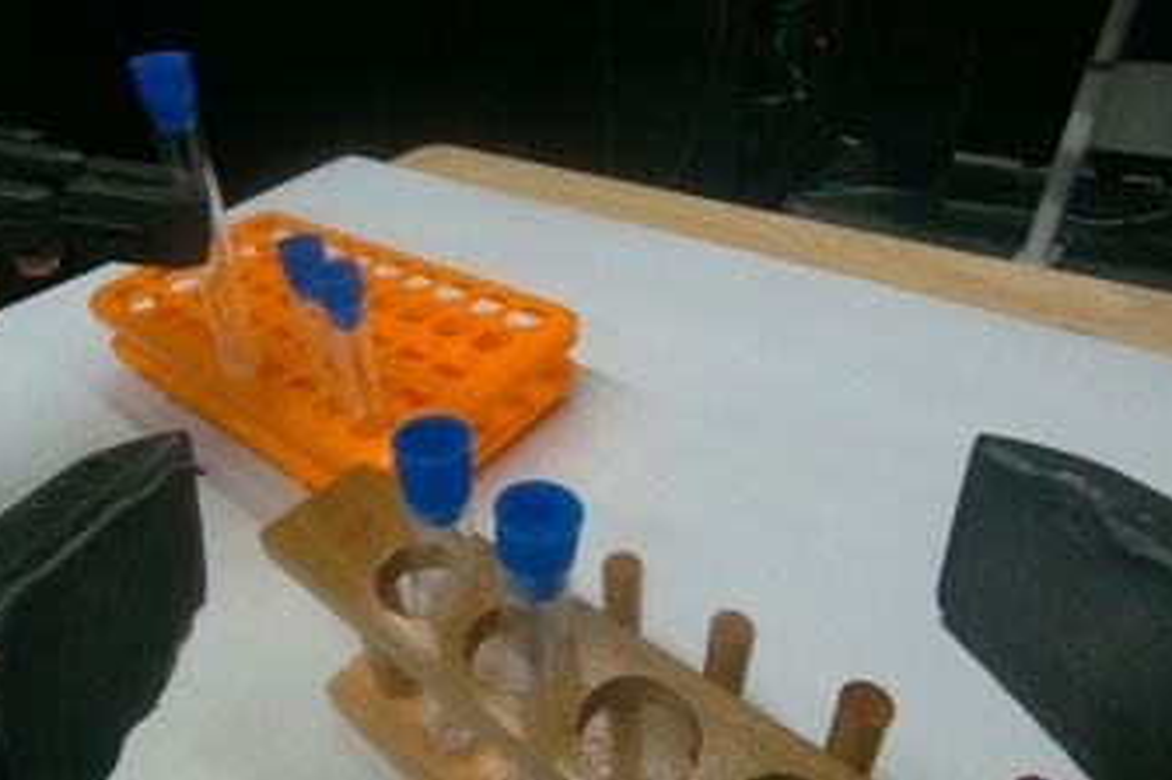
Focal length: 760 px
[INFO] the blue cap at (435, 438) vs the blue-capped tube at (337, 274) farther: The blue-capped tube.
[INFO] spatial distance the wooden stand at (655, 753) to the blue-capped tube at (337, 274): 17cm.
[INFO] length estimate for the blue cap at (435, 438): 2cm.
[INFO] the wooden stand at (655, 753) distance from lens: 15cm.
